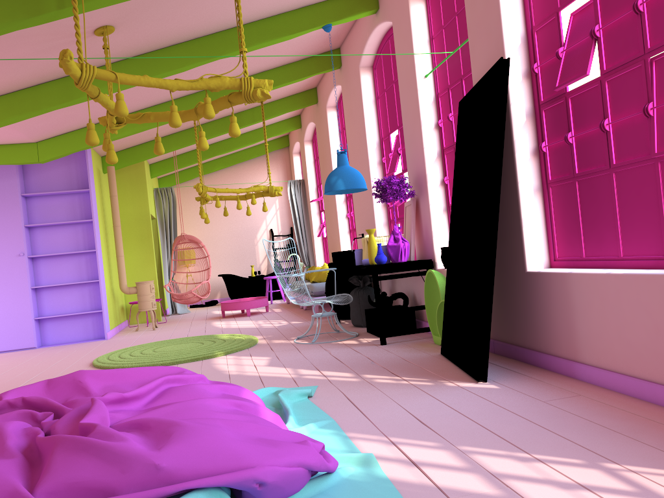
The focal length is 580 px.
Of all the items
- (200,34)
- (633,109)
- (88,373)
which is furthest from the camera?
(200,34)

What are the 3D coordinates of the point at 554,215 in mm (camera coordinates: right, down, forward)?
(1642, -295, 4239)

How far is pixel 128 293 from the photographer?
9.69m

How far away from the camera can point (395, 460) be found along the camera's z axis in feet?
8.78

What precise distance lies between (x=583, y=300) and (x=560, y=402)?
0.72 m

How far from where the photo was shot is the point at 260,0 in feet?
20.1

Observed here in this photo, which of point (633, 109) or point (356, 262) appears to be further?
point (356, 262)

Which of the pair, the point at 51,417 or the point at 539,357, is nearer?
the point at 51,417

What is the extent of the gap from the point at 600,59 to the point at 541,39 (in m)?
0.70

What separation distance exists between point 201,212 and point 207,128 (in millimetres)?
1565

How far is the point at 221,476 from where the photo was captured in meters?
1.95

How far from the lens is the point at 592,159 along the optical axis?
376 centimetres

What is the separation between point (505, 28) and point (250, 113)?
22.9 ft

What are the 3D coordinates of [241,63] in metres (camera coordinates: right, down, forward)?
(-1.25, -2.64, 7.92)

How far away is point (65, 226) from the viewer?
901 centimetres

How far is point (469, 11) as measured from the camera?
15.5 feet

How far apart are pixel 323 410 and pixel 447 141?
3.38 m

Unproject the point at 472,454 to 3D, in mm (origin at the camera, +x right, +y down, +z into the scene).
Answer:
(647, 918, 2651)

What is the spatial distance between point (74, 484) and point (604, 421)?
96.5 inches

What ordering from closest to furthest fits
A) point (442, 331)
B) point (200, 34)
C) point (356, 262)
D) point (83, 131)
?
point (442, 331) → point (200, 34) → point (356, 262) → point (83, 131)

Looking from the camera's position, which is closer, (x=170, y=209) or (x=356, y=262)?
(x=356, y=262)

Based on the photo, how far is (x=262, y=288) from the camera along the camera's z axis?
44.4 feet

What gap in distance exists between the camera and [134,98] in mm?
7689
